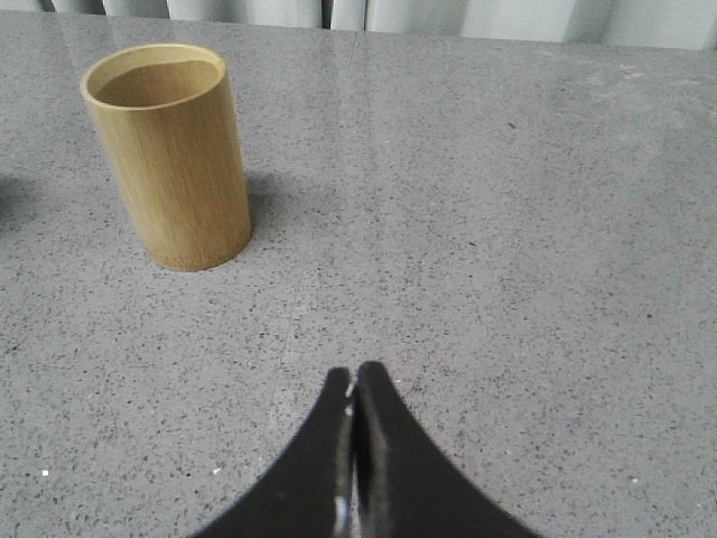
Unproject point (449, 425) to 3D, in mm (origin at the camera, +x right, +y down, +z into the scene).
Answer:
(53, 94, 308)

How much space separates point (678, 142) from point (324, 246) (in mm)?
347

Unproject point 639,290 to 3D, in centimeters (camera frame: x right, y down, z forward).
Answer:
(19.4, 2.4, 37.9)

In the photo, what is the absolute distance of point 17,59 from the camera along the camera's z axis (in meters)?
0.600

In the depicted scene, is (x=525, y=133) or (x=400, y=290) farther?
(x=525, y=133)

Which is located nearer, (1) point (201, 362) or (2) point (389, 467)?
(2) point (389, 467)

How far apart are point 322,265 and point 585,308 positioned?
18.0 cm

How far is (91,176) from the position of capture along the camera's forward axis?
45.9 centimetres

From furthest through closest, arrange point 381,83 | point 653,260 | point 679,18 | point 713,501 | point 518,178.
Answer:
1. point 679,18
2. point 381,83
3. point 518,178
4. point 653,260
5. point 713,501

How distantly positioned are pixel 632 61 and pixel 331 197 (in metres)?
0.408

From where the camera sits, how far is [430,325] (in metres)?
0.356

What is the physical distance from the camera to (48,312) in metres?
0.359

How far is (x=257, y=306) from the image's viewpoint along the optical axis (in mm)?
364

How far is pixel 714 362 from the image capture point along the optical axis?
0.339m

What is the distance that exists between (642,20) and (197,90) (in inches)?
21.36

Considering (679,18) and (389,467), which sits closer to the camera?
(389,467)

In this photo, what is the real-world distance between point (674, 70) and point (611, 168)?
0.221 meters

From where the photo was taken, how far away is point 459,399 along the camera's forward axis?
319 millimetres

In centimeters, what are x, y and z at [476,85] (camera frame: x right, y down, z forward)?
(12.7, -17.7, 57.8)

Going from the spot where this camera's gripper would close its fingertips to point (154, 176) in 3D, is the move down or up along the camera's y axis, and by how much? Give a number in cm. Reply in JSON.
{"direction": "up", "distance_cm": 7.8}

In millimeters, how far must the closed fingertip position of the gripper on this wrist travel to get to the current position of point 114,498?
221

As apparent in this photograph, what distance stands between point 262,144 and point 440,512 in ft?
1.518

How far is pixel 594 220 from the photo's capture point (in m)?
0.430

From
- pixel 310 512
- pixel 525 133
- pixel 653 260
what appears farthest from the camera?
pixel 525 133

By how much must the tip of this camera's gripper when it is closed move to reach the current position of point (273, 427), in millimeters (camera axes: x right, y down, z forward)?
(-48, 63, 189)

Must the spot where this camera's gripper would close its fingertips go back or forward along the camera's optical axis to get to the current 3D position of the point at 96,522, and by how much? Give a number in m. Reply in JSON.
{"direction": "forward", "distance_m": 0.153}

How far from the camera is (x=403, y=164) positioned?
48.0 cm
